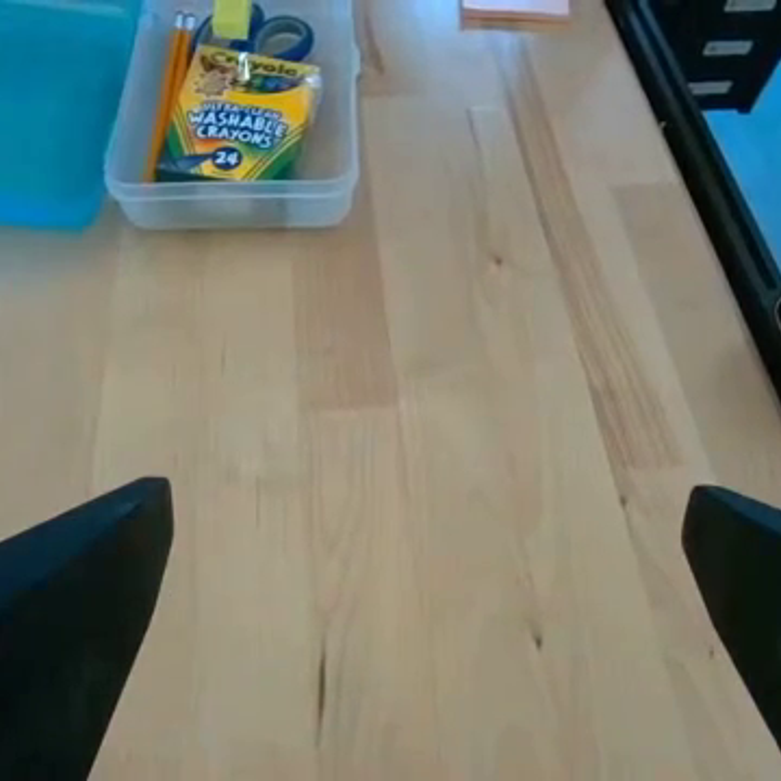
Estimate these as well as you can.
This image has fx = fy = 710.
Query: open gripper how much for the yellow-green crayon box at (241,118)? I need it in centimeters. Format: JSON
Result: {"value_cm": 7.2}
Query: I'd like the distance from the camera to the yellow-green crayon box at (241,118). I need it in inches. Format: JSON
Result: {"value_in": 15.0}
